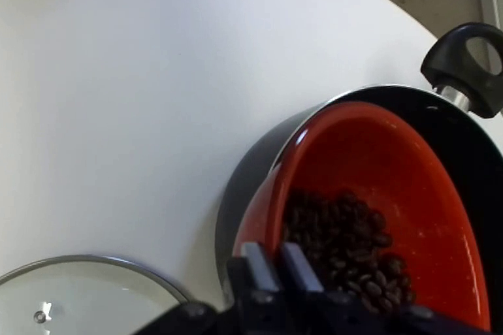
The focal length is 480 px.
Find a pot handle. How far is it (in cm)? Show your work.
Position in the image: (475, 89)
Endpoints: (451, 101), (499, 30)
Size in the image = √((499 − 451)² + (101 − 30)²) = 86 px
Real size ≈ 6.5 cm
Depth = focal length × real size ÷ size in the image = 480 × 6.5 ÷ 86 = 36.3 cm
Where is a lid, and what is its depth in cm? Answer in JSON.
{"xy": [60, 309], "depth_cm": 39.2}
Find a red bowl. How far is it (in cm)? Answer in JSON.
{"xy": [356, 151], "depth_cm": 21.8}
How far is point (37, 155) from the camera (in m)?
0.390
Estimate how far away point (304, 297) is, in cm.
13.4
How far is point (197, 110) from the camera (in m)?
0.428
